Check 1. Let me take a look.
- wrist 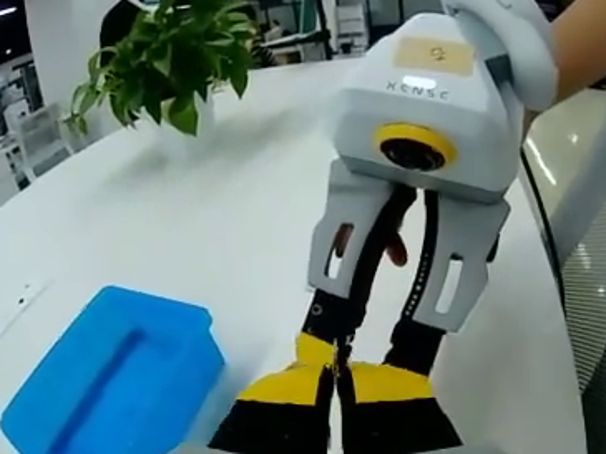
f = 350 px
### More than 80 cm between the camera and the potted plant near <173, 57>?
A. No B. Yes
A

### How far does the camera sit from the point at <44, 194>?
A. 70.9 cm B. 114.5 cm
A

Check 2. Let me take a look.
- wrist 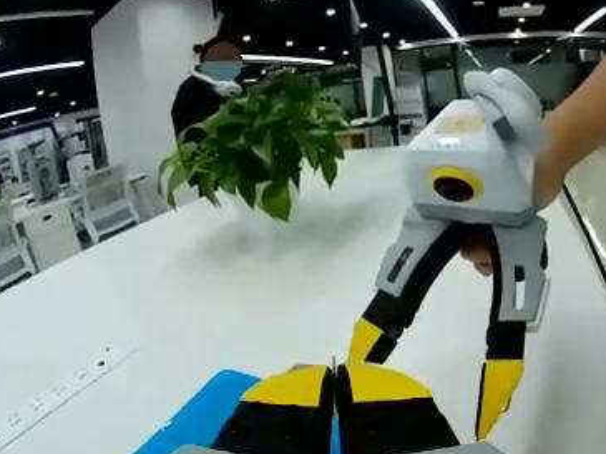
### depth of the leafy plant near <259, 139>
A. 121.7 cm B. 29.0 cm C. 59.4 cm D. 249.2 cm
C

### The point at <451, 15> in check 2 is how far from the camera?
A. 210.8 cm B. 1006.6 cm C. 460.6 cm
C

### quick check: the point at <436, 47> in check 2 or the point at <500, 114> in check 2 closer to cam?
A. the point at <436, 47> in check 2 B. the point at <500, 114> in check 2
B

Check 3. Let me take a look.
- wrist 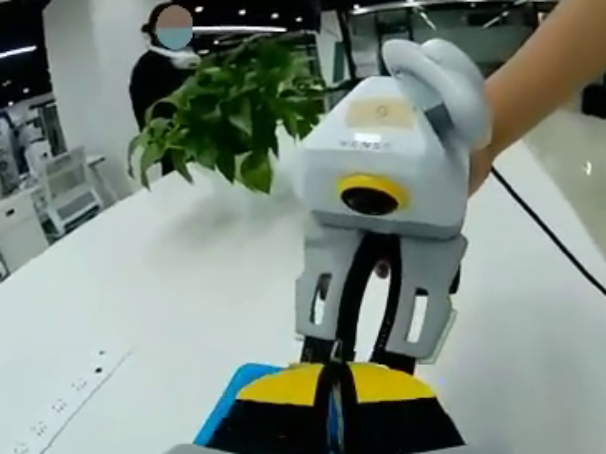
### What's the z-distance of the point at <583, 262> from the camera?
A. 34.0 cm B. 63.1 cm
A

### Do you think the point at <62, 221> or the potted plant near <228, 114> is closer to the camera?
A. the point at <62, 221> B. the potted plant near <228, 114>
B

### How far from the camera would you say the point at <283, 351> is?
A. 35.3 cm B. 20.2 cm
A

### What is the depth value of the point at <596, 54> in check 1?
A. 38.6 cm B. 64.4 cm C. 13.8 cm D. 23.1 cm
C

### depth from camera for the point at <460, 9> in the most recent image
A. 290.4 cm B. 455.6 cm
B

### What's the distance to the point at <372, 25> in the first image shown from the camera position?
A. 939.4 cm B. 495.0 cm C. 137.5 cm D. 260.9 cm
B

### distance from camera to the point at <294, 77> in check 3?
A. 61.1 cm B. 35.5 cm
A

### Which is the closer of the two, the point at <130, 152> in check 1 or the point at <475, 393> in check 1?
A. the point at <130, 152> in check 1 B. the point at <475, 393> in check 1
B

